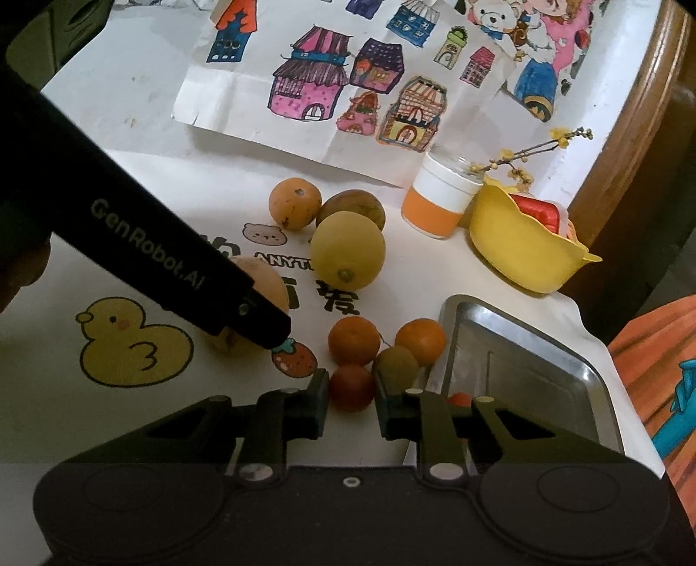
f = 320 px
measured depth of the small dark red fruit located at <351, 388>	14.2 cm
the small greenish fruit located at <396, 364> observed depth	17.4 cm
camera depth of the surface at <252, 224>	26.8 cm
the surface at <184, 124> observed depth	28.2 cm
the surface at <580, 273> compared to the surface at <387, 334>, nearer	the surface at <387, 334>
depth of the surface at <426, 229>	40.5 cm
